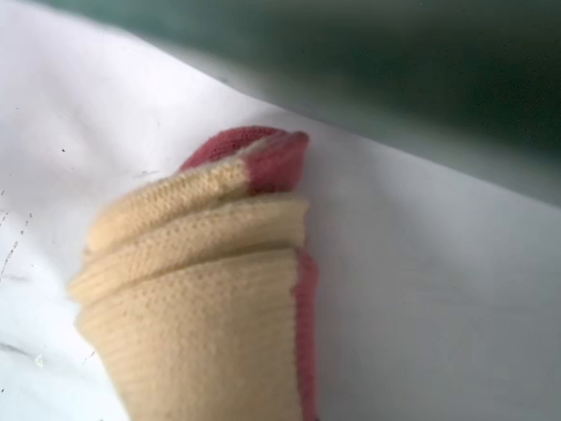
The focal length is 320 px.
(1) depth of the point at column 517, row 275
Solution: 0.085 m
(2) Find the depth of the point at column 491, row 231.
Solution: 0.086 m
(3) Depth reading at the point at column 80, row 412?
Solution: 0.133 m
(4) So is the point at column 405, row 184 further from the camera than 0.2 m, would you say? Answer yes or no.
Solution: no
(5) how far apart the point at column 75, row 144 and the point at column 431, row 414
Solution: 0.155 m
(6) How far away from the viewer does the point at column 431, row 414 sit?
Solution: 0.092 m
